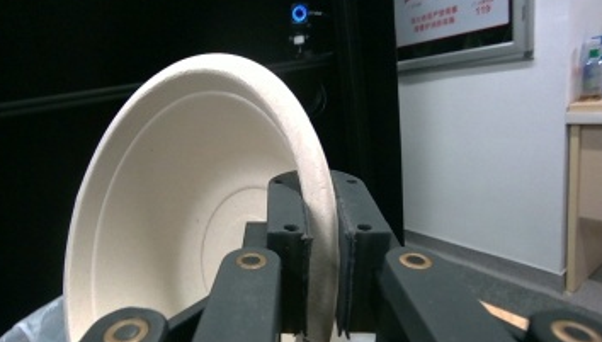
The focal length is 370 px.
What's the camera's distance to pixel <548, 267> in metres? Tell me briefly.
I'd estimate 1.53 meters.
What's the camera's distance to the bowl seen at <184, 205> in metres? Tell me briefly.
I'd estimate 0.20 meters.
What's the camera's distance to pixel <346, 16> in metres? Tell me briefly.
I'd estimate 1.53 meters.
What's the camera's distance to pixel <351, 145> in metres? Tell me briefly.
I'd estimate 1.72 meters.
What's the camera's distance to pixel <500, 148> in metres? Tell me briefly.
I'd estimate 1.53 meters.
